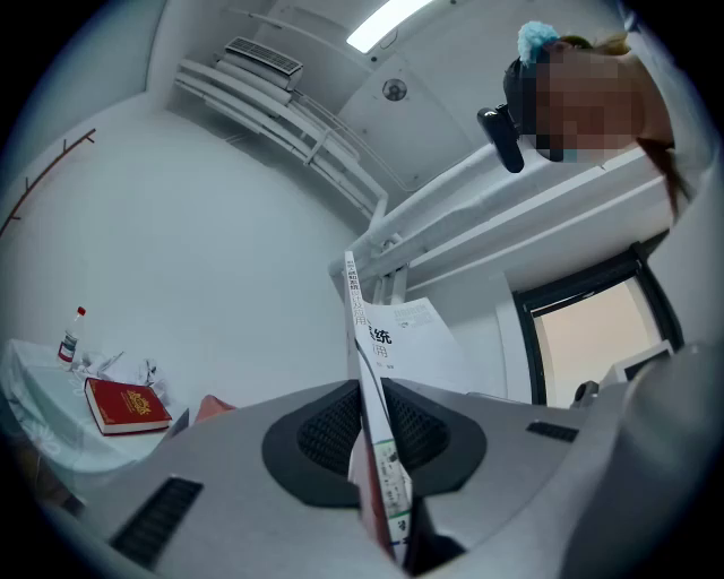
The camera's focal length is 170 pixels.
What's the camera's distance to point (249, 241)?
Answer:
49.6 centimetres
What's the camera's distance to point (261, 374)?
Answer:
42.4 centimetres
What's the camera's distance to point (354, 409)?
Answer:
9.2 centimetres
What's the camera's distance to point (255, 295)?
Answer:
45.7 centimetres
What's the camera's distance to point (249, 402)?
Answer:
38.0 centimetres
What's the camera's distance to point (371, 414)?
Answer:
8.5 centimetres
